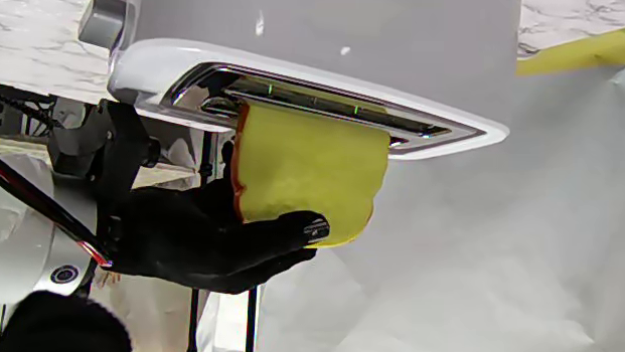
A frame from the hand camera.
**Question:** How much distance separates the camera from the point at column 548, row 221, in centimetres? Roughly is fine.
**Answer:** 82 centimetres.

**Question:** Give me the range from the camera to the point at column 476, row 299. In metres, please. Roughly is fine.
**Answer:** 0.87 metres.

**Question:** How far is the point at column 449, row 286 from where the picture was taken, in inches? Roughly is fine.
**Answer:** 35 inches.

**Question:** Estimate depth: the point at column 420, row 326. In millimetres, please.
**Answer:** 923 millimetres.

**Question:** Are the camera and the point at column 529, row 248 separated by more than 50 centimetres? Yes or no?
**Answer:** Yes.

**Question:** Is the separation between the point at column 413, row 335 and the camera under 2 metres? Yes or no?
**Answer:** Yes.

